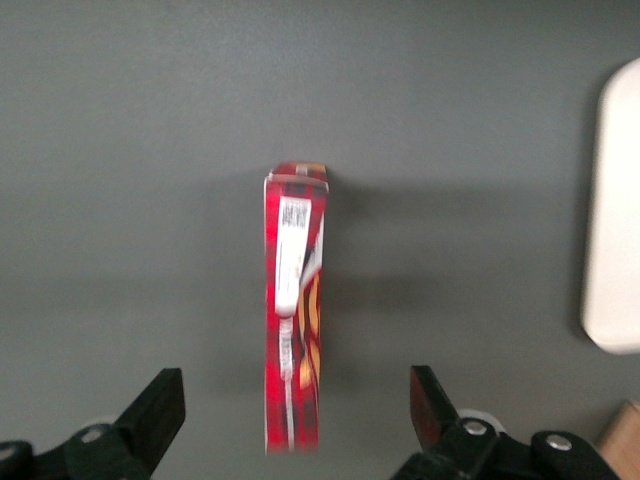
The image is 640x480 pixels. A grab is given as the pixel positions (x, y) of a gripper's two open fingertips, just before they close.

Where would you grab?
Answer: [[256, 311], [332, 313]]

